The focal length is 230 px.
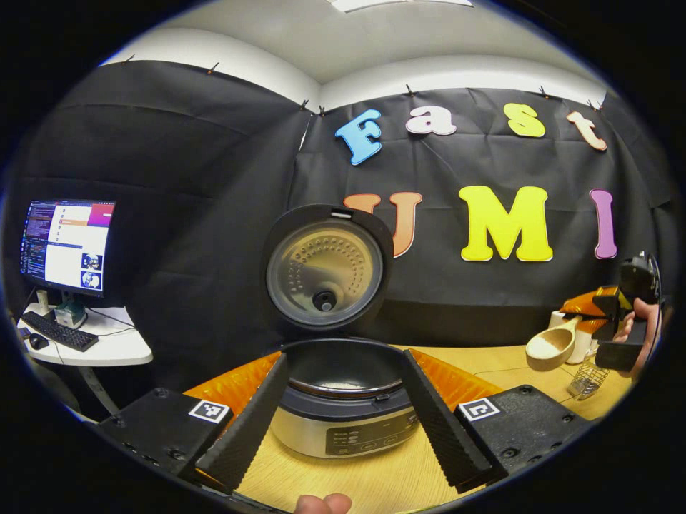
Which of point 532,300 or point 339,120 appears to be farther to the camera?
point 339,120

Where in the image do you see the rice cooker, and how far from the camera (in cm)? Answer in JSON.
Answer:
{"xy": [344, 414], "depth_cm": 17.1}

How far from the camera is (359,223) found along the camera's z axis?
1.084 ft

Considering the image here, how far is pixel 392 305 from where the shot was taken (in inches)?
28.75

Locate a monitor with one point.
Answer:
[66,245]

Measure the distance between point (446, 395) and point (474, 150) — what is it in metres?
0.899

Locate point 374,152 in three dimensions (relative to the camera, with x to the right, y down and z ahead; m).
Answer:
(0.134, -0.522, 0.890)

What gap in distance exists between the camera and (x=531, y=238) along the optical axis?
0.537 m

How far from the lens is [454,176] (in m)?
0.694

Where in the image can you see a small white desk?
(107, 348)

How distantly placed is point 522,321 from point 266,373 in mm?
783

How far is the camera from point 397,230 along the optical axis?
0.784 meters

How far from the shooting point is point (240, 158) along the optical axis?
2.707 ft

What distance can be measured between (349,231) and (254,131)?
0.909m

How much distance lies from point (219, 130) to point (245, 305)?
842 mm

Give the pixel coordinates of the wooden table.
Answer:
(386, 478)

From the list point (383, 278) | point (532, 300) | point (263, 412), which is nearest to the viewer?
point (263, 412)

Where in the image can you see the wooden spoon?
[552, 346]

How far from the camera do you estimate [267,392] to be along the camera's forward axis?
0.095 meters

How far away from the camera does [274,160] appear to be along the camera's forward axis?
0.968 meters

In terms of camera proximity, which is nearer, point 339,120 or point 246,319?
point 246,319

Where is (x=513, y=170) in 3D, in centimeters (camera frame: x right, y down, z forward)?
(59.5, -35.0, 57.2)
